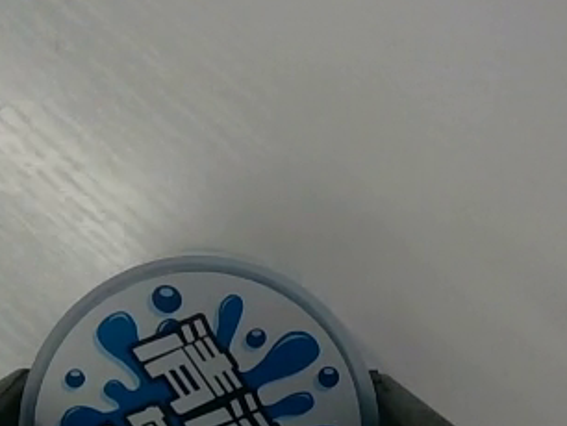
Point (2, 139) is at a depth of 20.4 cm.
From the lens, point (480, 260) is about 22.1 cm away.
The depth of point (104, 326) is 12.1 cm.
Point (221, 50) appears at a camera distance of 21.4 cm.
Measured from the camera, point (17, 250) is 20.2 cm away.
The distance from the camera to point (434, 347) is 21.7 cm.
